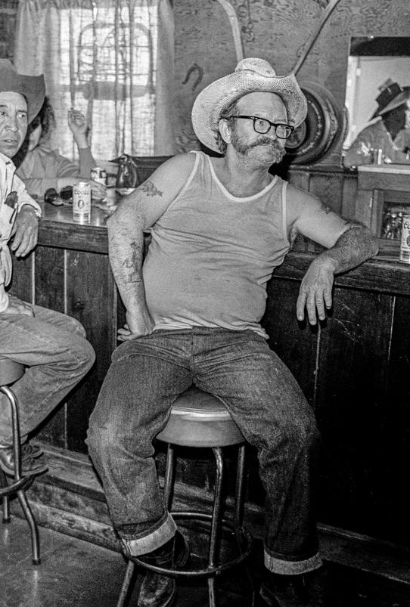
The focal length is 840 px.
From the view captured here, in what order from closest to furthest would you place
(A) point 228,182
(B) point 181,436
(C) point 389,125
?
(B) point 181,436 < (A) point 228,182 < (C) point 389,125

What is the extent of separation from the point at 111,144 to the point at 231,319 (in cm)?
395

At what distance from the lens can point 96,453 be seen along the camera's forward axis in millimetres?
2634

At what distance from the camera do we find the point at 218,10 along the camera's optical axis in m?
6.14

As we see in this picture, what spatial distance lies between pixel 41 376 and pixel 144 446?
740 mm

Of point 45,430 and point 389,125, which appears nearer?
point 45,430

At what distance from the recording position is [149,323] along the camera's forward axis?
299cm

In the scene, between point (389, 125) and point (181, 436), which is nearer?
point (181, 436)

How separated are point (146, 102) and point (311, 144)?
4.70 feet

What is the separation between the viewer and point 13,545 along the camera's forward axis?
3.34 metres

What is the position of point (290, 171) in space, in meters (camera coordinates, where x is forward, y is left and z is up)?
(5.54, -0.56, 0.86)

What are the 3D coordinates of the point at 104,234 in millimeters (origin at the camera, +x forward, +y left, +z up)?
(3319, 397, 272)

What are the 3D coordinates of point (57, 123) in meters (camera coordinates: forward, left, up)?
(6.80, 1.20, 1.46)

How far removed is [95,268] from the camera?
11.2 feet

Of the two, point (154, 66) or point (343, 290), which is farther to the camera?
point (154, 66)

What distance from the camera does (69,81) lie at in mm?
6661

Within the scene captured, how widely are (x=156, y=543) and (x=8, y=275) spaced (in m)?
1.30

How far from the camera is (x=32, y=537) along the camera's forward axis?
3201 mm

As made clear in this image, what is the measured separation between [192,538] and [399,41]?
3.66 m

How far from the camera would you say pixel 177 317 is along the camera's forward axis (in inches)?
118

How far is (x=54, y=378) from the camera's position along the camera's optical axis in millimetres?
3197

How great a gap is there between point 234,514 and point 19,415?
0.89 meters

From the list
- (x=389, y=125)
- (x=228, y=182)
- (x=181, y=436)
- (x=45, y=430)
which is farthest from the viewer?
(x=389, y=125)
